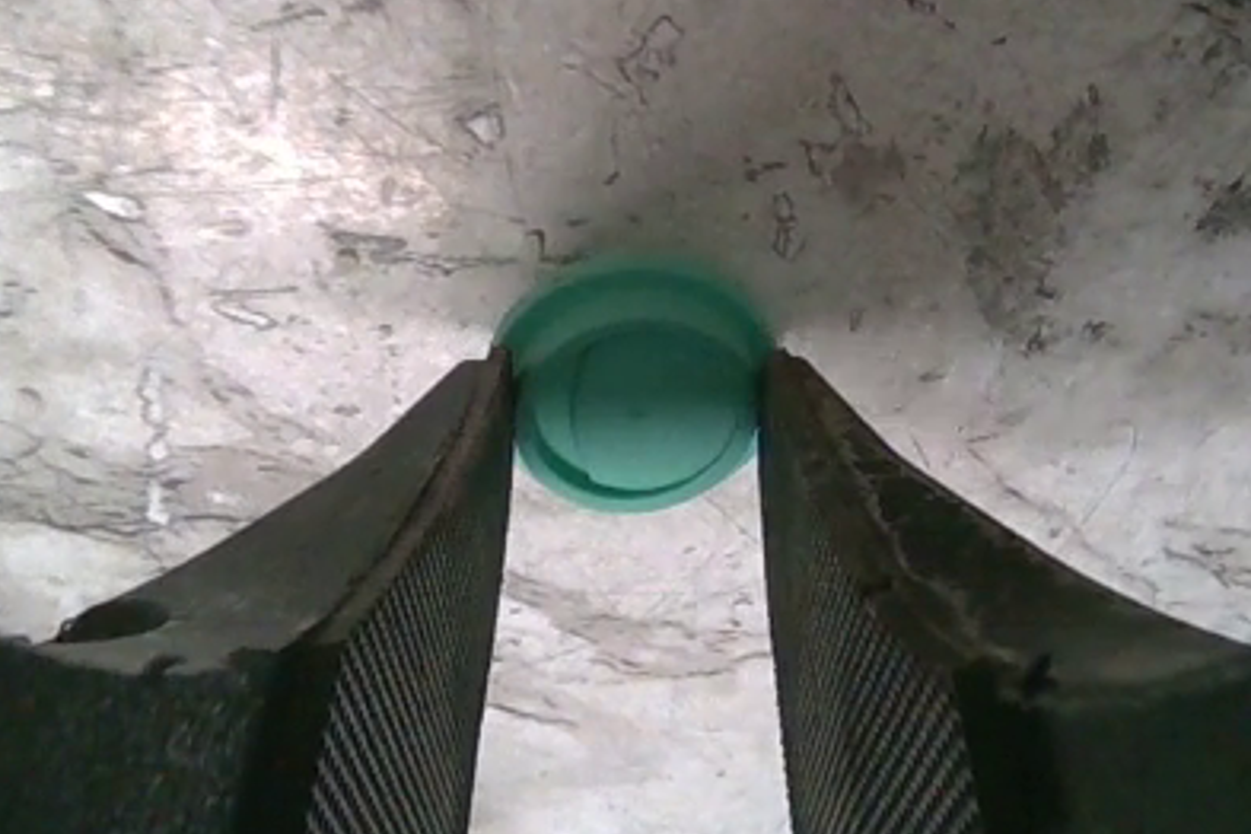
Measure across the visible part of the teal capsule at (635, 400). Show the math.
Actual size ~ 3.2 cm
Opposite edges: (635, 262), (635, 510)
Size in the image = 510 - 262 = 248 px
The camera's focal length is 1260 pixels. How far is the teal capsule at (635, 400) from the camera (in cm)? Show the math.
Distance = focal length * actual size / size in the image = 1260 * 3.2 / 248 = 16.3 cm
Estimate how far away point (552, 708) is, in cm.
19.2
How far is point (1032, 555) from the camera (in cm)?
8.8
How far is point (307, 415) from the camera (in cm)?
16.9
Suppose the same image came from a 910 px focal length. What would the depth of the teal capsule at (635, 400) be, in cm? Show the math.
Distance = focal length * actual size / size in the image = 910 * 3.2 / 248 = 11.7 cm
